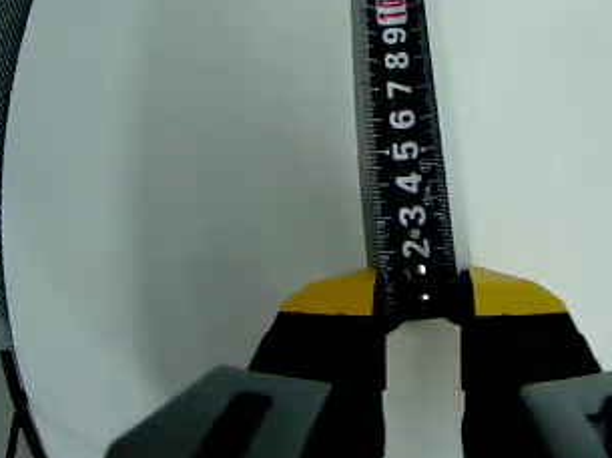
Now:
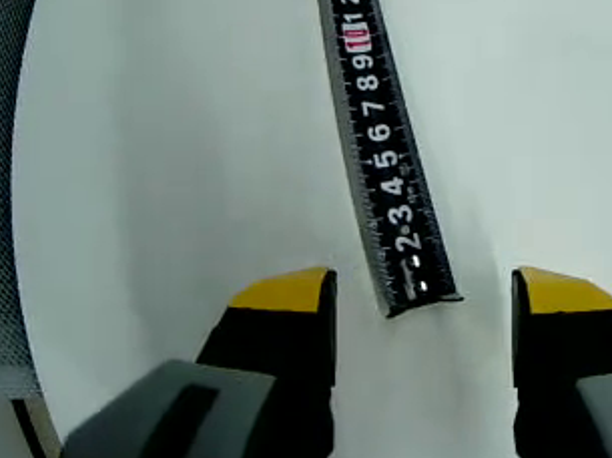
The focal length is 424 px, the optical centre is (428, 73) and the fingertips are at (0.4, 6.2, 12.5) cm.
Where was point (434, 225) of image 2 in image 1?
[447, 233]
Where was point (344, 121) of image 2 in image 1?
[363, 104]
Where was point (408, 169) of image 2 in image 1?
[429, 166]
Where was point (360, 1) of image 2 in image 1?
out of view
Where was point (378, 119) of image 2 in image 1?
[403, 103]
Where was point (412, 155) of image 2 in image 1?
[435, 150]
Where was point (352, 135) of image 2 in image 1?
[370, 120]
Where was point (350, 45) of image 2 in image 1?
[382, 16]
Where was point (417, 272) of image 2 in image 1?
[421, 282]
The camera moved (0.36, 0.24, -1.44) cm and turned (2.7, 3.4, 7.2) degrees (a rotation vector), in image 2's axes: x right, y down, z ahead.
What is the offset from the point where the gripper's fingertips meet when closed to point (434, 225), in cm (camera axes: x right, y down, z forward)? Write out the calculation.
Same point in image 1: (447, 233)
Lens distortion: small
Without the rotation = (447, 233) rotated by (-2.7, -3.4, -7.2) degrees = (444, 254)
Disparity in y = 254 - 225 = 29 px
Pixels from centre = 254 - 73 = 181 px
Depth = (focal length × move down - pixels from centre × move ahead) / disparity = (424 × 0.24 - 181 × (-1.44)) / 29 = (101.76 - (-260.64)) / 29 = 362.4 / 29 = 12.5 cm
Right of the camera ≈ 0.2 cm
Down from the camera ≈ 4.7 cm
Offset = (right, down, depth) - fingertips = (0.2, 4.7, 12.5) - (0.4, 6.2, 12.5) = (-0.2, -1.5, 0.0) cm
Is that point where the fingertips would close? maybe
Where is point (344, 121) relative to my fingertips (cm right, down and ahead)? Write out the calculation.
Same point in image 1: (363, 104)
Lens distortion: small
Without the rotation = (363, 104) rotated by (-2.7, -3.4, -7.2) degrees = (342, 134)
Disparity in y = 134 - 121 = 13 px
Pixels from centre = 134 - 73 = 61 px
Depth = (focal length × move down - pixels from centre × move ahead) / disparity = (424 × 0.24 - 61 × (-1.44)) / 13 = (101.76 - (-87.84)) / 13 = 189.6 / 13 = 14.6 cm
Right of the camera = (x - centre x) × depth / focal length = (344 - 428) × 14.6 / 424 = -2.9 cm
Down from the camera = (y - centre y) × depth / focal length = (121 - 73) × 14.6 / 424 = 1.7 cm
Offset = (right, down, depth) - fingertips = (-2.9, 1.7, 14.6) - (0.4, 6.2, 12.5) = (-3.3, -4.5, 2.1) cm
Is that point where the fingertips would close? no
